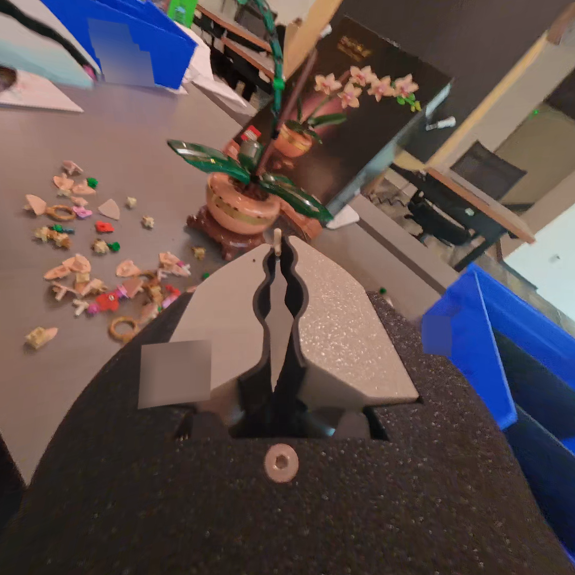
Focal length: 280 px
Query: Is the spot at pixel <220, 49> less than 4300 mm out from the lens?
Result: Yes
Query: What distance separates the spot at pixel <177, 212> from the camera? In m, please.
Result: 0.328 m
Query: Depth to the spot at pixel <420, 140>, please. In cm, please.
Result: 40.8 cm
